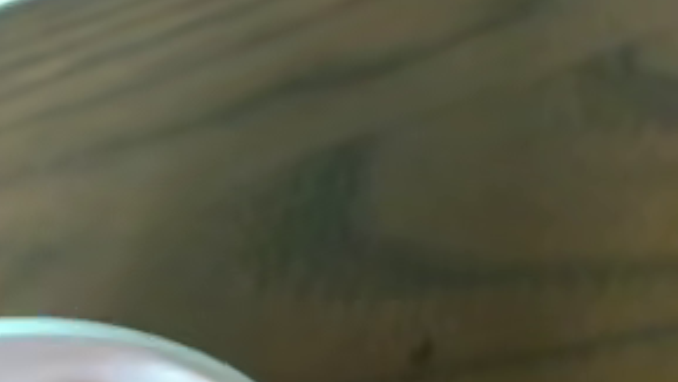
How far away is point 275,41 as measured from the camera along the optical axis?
18.3cm

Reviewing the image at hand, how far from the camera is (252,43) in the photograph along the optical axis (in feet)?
0.602

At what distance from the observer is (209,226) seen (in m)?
0.171

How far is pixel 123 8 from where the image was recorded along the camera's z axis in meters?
0.191

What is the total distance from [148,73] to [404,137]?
0.205 ft

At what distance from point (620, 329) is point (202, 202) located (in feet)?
0.309

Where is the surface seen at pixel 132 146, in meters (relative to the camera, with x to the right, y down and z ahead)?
(-0.047, -0.010, 0.179)

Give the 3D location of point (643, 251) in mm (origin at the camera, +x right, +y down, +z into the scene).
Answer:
(64, 13, 157)

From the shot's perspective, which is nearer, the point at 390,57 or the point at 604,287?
the point at 604,287

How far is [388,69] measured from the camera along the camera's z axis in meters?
0.177

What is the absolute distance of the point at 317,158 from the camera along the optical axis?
0.173 meters

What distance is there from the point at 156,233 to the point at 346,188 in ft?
0.143

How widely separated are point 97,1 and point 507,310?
4.85 inches

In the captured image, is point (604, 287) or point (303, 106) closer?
point (604, 287)

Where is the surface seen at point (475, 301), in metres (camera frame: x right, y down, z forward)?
(0.029, 0.023, 0.158)

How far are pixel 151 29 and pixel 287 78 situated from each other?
36 millimetres

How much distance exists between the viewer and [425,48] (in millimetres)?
177

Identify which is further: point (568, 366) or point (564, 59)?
point (564, 59)

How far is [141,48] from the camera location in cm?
18.7

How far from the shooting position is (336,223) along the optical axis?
0.550 feet

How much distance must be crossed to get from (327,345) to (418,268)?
26 mm
